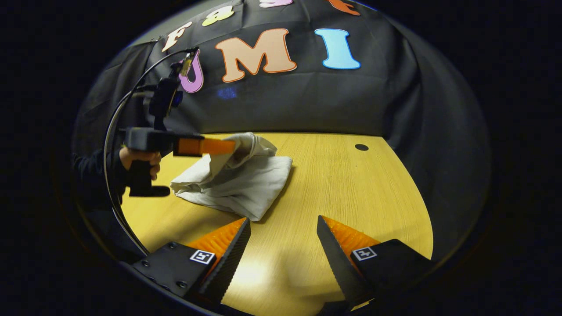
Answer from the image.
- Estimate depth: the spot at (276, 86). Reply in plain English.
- The depth is 50.1 cm.
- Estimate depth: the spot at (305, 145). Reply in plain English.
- The depth is 56.4 cm.
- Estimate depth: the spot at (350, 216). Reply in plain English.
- The depth is 25.6 cm.
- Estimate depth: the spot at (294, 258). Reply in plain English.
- The depth is 19.5 cm.
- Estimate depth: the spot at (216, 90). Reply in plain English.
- The depth is 56.0 cm.
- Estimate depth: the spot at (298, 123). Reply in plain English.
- The depth is 61.7 cm.
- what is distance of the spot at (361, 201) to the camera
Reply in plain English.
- I'd say 29.0 cm.
